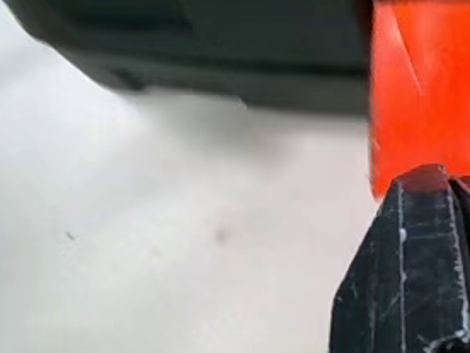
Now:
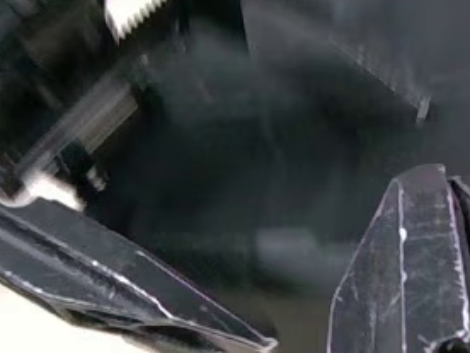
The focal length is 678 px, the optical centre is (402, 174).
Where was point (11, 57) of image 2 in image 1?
out of view
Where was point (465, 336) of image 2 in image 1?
on the gripper
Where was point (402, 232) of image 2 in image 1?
on the gripper
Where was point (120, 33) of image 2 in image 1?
out of view
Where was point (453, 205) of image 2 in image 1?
on the gripper
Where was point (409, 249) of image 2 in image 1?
on the gripper
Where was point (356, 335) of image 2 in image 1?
on the gripper
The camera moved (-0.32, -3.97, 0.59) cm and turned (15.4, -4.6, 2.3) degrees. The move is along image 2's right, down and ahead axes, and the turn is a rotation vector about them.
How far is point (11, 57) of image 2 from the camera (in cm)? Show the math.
In image 1: out of view, so can't triangulate
Depth by eye ≈ 13.5 cm
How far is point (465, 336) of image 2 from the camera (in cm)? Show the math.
In image 1: it moves with the camera, so can't triangulate
Depth by eye ≈ 6.3 cm
